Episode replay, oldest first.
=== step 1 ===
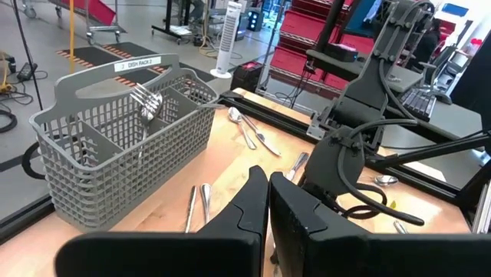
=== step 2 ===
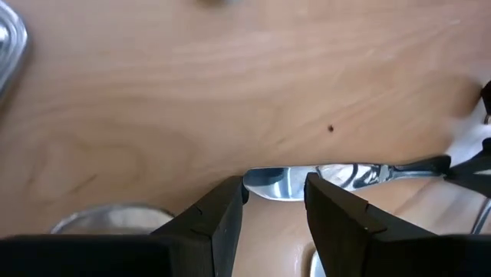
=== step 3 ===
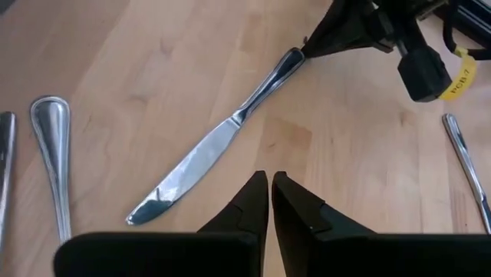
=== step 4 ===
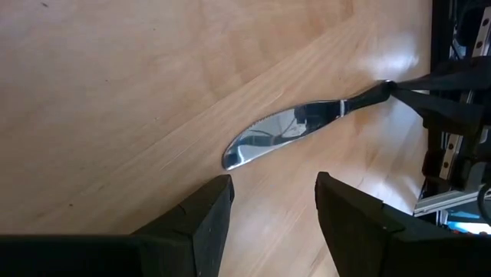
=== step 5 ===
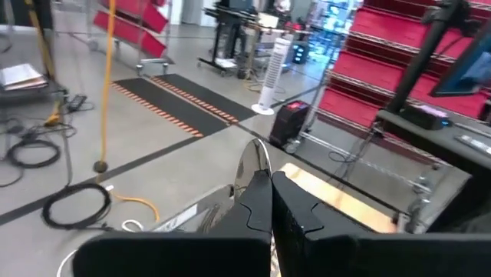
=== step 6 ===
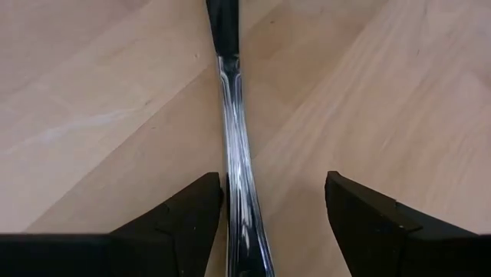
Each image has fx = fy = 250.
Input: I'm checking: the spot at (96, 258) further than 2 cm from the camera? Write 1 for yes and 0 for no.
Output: 1
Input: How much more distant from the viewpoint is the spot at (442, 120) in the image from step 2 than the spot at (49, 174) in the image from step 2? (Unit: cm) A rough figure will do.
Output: 9 cm.
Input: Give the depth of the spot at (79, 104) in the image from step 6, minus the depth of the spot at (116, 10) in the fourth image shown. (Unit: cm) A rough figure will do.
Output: 3 cm.
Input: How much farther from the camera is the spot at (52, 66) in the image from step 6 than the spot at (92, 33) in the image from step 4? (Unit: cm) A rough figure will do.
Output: 4 cm.
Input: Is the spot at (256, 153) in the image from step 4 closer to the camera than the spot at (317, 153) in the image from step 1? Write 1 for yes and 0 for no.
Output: 1
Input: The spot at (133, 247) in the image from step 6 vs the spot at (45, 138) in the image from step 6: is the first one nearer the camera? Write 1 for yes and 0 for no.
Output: 1
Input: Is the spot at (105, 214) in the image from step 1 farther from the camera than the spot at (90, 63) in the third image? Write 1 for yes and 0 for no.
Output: 1
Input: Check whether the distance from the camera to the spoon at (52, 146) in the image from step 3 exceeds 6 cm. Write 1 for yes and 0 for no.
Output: 1
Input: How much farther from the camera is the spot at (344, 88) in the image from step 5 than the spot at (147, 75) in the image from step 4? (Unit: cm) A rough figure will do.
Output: 202 cm.
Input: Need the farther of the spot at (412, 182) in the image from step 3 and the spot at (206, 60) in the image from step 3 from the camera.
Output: The spot at (412, 182) in the image from step 3.
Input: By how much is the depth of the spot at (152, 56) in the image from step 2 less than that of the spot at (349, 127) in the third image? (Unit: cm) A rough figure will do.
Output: 18 cm.
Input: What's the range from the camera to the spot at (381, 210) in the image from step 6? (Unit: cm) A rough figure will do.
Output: 7 cm.
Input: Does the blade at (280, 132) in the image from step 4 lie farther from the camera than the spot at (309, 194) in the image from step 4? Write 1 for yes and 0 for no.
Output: 0
